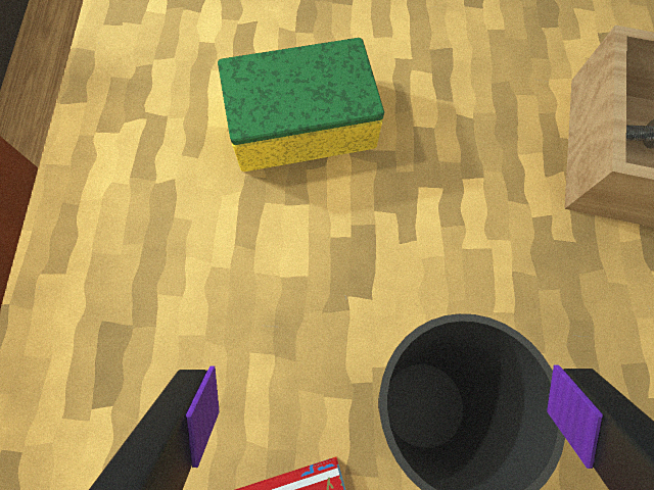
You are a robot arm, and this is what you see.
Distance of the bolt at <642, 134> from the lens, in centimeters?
about 29.4 cm

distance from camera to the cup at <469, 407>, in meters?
about 0.240 m

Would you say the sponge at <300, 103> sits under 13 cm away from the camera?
nope

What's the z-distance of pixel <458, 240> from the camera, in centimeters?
about 28.4 cm

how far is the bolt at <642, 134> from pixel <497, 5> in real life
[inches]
about 5.7 in

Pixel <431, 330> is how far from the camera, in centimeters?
about 18.3 cm

